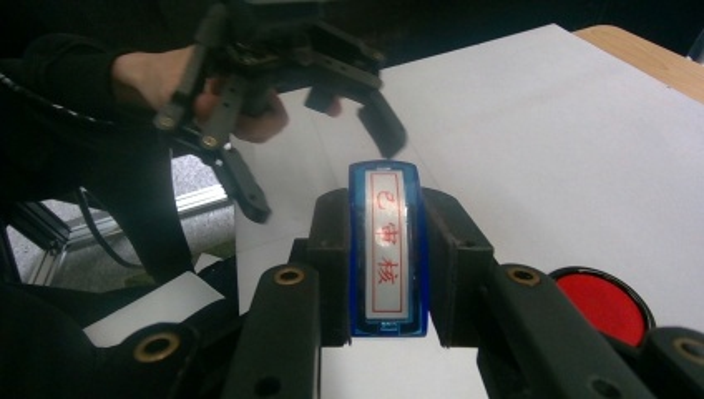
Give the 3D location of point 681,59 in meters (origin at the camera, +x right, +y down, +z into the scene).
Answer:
(0.425, -0.180, 0.463)

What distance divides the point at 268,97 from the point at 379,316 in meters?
0.175

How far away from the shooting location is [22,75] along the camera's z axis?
0.269 meters

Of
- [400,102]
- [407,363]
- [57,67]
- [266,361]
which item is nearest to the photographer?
[266,361]

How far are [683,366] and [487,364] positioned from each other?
0.031m

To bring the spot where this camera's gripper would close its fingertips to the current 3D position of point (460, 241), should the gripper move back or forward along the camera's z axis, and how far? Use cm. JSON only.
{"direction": "back", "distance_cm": 3.7}

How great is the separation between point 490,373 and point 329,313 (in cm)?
3.5

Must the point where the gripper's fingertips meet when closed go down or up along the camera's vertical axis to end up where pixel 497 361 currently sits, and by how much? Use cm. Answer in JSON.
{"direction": "down", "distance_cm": 2.5}

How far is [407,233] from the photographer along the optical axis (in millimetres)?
92

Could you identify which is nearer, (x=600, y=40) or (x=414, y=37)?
(x=600, y=40)

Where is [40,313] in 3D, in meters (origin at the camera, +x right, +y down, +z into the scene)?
(-0.247, 0.091, 0.284)

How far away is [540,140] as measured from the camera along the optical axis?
0.373 m

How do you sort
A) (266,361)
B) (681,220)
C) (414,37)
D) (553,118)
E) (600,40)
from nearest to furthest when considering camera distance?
(266,361) → (681,220) → (553,118) → (600,40) → (414,37)

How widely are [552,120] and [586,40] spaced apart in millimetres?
222

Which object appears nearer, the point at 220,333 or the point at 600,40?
the point at 220,333

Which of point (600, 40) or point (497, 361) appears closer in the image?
point (497, 361)

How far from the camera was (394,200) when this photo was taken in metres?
0.095

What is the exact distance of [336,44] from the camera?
23.1cm

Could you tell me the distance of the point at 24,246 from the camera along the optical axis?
51.59 inches

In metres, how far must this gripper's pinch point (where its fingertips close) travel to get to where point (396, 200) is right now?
0.018

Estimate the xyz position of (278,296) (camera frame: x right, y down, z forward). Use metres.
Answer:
(-0.013, 0.018, 0.065)

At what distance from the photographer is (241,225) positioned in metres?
0.351

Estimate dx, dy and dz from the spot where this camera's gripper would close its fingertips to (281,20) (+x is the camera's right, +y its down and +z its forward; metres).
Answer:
(-0.045, -0.098, 0.072)

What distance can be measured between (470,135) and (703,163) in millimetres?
203

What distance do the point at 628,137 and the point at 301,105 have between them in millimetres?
369

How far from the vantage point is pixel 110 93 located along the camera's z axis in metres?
0.269

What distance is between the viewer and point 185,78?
0.186 m
